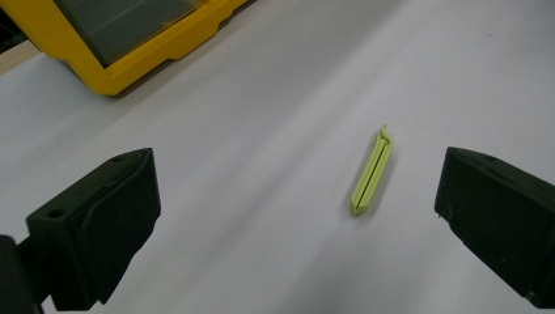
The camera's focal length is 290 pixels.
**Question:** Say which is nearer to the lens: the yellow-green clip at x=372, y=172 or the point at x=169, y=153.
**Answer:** yellow-green clip at x=372, y=172

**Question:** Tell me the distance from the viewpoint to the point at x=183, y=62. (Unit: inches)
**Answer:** 10.5

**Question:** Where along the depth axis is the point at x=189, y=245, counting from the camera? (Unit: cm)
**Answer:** 16.6

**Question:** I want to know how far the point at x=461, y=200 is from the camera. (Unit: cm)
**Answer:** 7.8

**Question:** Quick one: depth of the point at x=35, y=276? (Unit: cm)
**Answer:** 5.7

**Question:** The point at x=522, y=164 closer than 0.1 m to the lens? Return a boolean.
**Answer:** False

